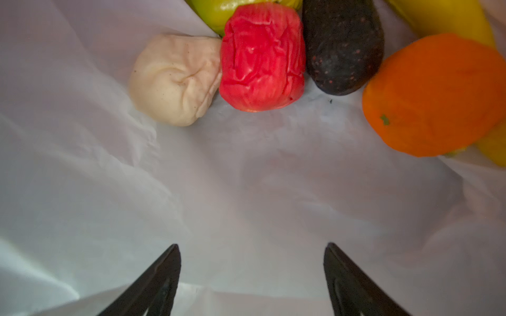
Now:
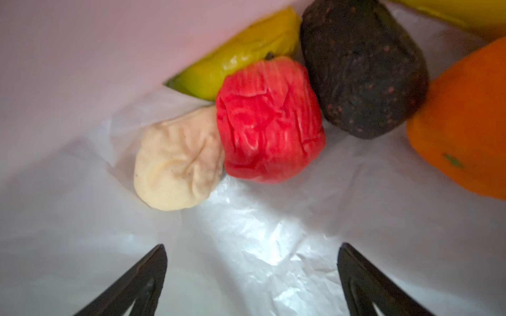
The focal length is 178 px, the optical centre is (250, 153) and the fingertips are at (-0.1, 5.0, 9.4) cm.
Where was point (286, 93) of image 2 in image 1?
[284, 28]
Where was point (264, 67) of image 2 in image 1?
[272, 5]
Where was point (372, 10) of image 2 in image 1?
out of view
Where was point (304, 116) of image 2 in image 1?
[294, 51]
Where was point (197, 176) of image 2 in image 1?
[190, 89]
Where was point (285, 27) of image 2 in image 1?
out of view
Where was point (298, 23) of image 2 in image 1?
out of view
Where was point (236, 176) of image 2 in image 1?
[228, 94]
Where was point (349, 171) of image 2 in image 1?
[315, 126]
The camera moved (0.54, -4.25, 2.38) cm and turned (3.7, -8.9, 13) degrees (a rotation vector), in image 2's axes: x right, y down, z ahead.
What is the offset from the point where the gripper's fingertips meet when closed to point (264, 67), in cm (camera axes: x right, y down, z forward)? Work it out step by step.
Match in image 1: (272, 5)
Lens distortion: small, but non-square pixels can throw off triangulation
Depth by eye ≈ 9.8 cm
Right of the camera ≈ 0.8 cm
Down from the camera ≈ -4.4 cm
Offset = (right, down, depth) - fingertips = (0.8, -4.4, 9.8) - (-0.1, 5.0, 9.4) = (0.9, -9.4, 0.4) cm
Between the fingers? no
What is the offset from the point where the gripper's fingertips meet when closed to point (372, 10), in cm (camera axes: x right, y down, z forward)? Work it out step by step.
Match in image 1: out of view, so can't triangulate
Depth by eye ≈ 9.2 cm
Right of the camera ≈ 6.3 cm
Down from the camera ≈ -6.9 cm
Offset = (right, down, depth) - fingertips = (6.3, -6.9, 9.2) - (-0.1, 5.0, 9.4) = (6.4, -11.9, -0.2) cm
Between the fingers? no
